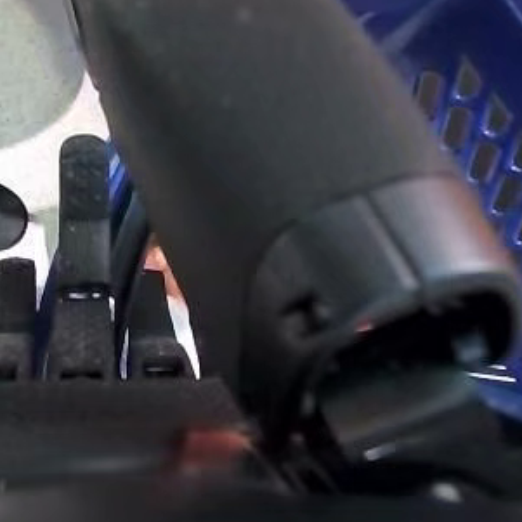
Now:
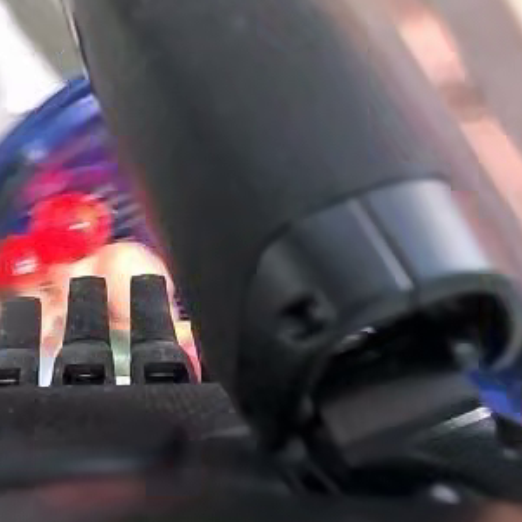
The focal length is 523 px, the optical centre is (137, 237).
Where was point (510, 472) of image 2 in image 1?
on the gripper
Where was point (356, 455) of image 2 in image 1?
on the gripper
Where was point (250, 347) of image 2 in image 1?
on the gripper
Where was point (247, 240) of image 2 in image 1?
on the gripper
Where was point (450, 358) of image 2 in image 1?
on the gripper
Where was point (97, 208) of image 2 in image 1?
hidden
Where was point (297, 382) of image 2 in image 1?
on the gripper
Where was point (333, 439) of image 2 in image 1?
on the gripper
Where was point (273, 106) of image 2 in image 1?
on the gripper
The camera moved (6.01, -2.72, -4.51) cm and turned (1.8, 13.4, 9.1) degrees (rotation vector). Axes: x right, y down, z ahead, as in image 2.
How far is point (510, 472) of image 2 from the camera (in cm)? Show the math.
Match in image 1: it moves with the camera, so can't triangulate
Estimated depth ≈ 5.6 cm
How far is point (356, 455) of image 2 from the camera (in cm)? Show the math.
Match in image 1: it moves with the camera, so can't triangulate
Estimated depth ≈ 5.6 cm
